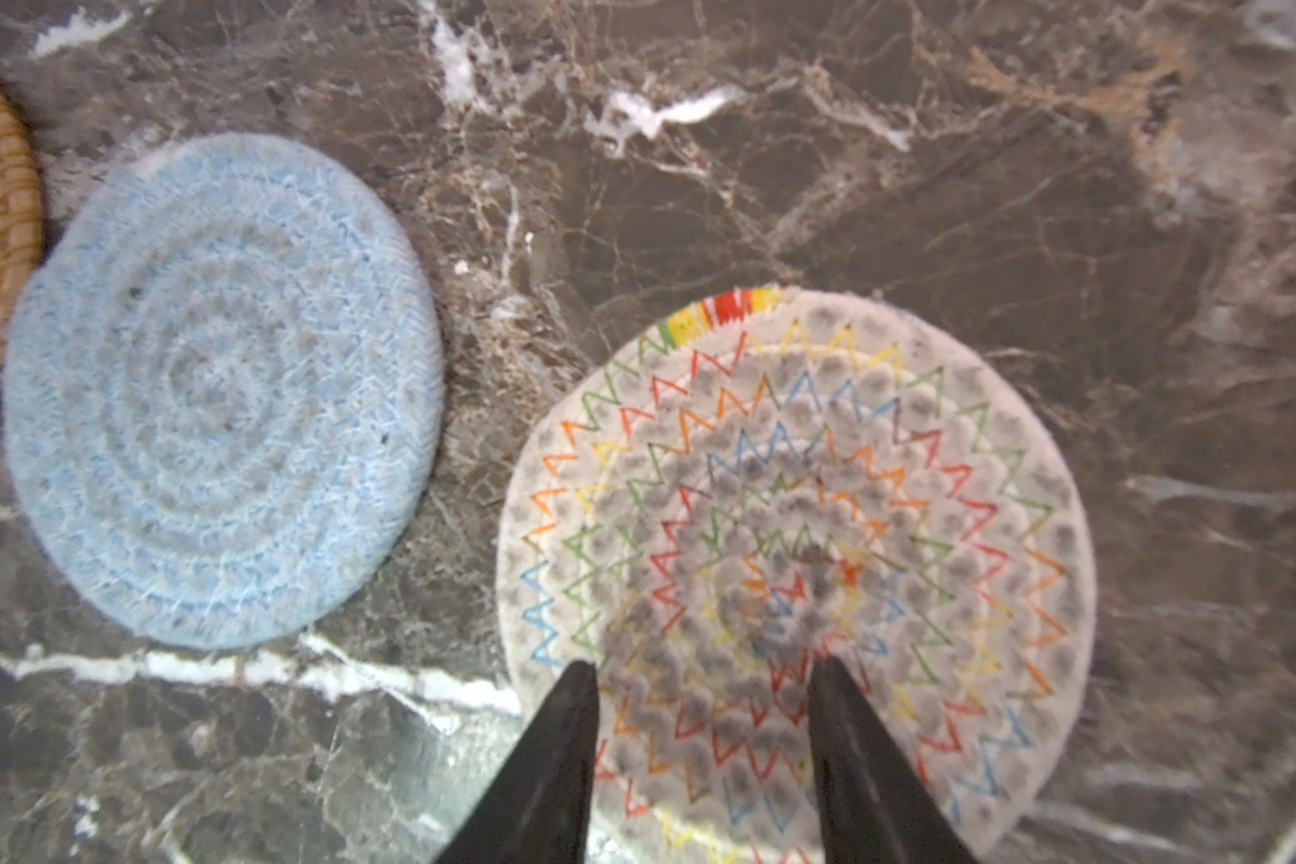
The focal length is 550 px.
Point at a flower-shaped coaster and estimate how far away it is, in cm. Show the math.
Pixel: (797, 489)
Edge pixels: (498, 590), (1093, 559)
Apparent span = √((1093 − 498)² + (590 − 559)²) = 596 px
Physical span ≈ 11.0 cm
Distance = focal length × physical span ÷ apparent span = 550 × 11.0 ÷ 596 = 10.2 cm
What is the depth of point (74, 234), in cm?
12.6
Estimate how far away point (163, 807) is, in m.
0.123
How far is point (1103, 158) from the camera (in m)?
0.100
